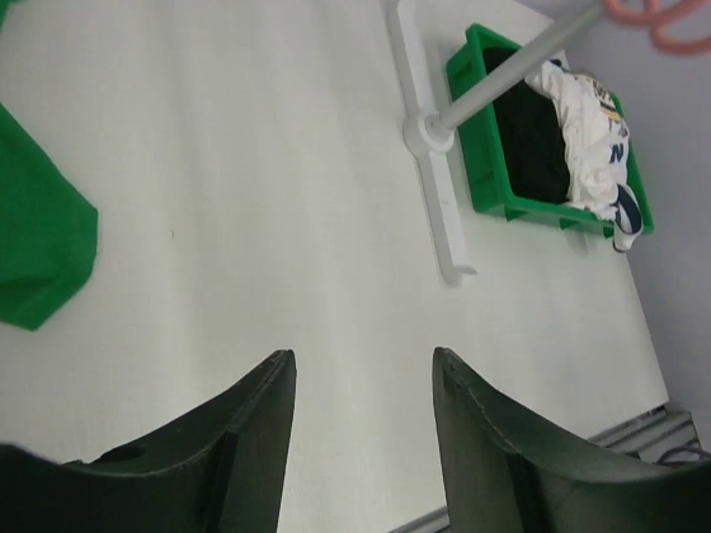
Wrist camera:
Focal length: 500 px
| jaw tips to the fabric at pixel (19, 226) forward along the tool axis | 5.9 in |
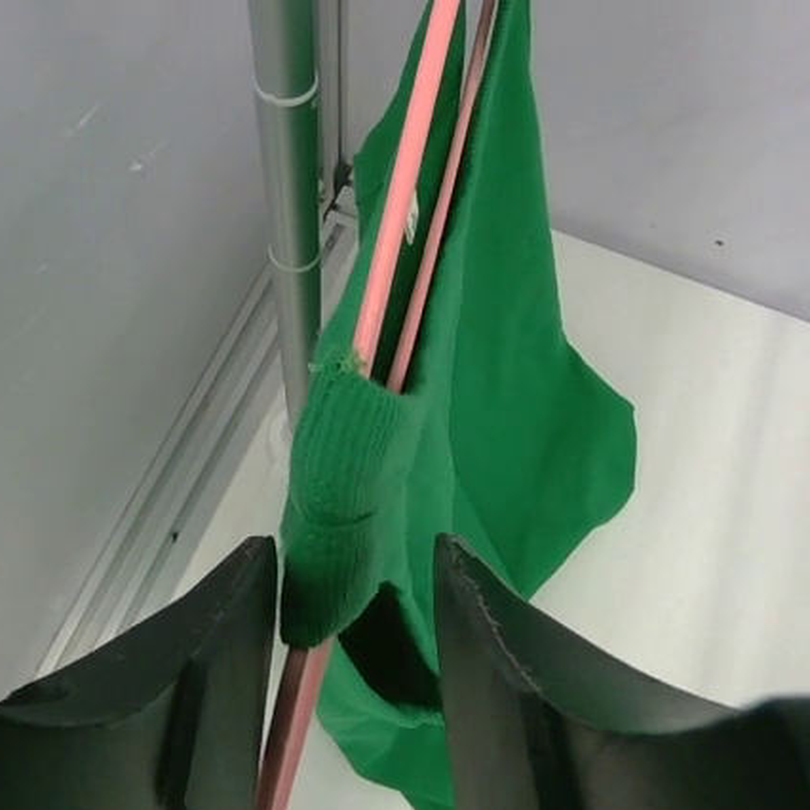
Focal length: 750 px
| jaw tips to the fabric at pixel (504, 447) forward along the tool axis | 10.0 in |
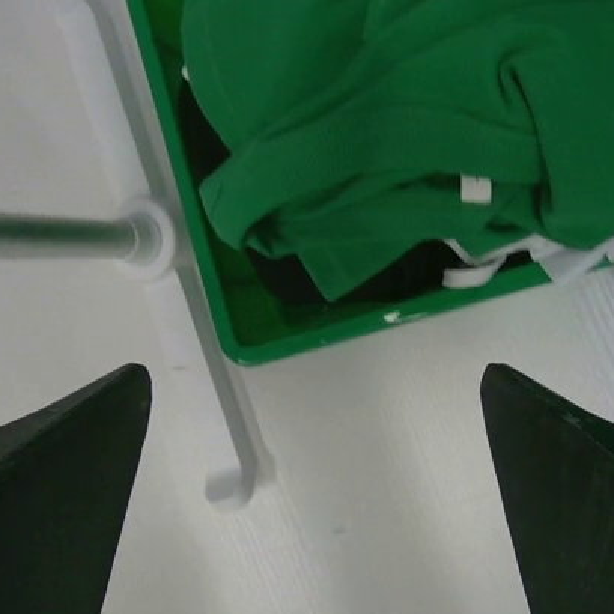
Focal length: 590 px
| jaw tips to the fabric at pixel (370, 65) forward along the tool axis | 5.0 in |
